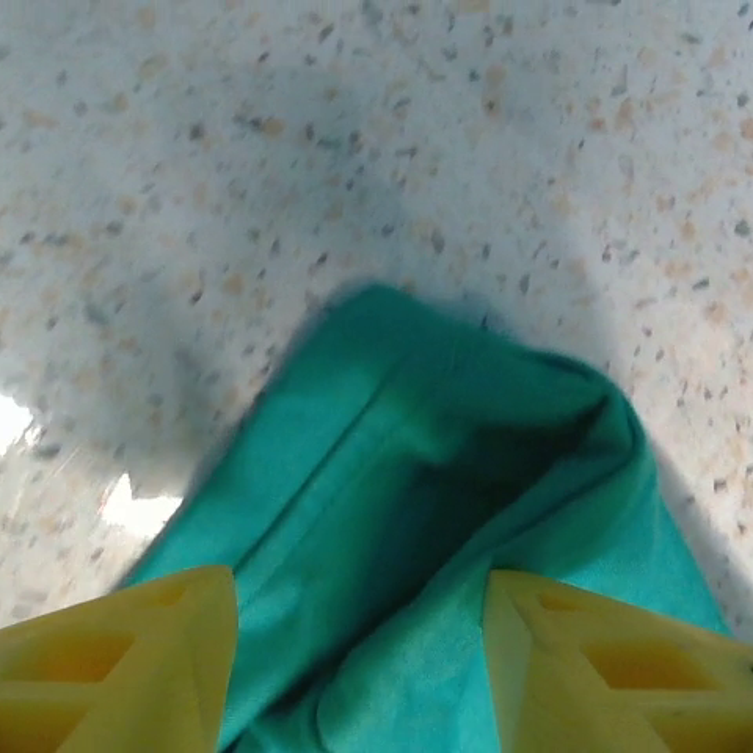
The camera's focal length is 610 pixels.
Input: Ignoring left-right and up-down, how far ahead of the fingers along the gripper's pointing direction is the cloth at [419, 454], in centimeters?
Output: Around 2.0 centimeters forward.
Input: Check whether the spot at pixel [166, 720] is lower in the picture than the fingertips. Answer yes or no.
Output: Yes.
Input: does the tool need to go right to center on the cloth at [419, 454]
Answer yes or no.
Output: Yes.
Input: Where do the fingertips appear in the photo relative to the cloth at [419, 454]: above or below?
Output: In the photo, the fingertips are below the cloth at [419, 454].
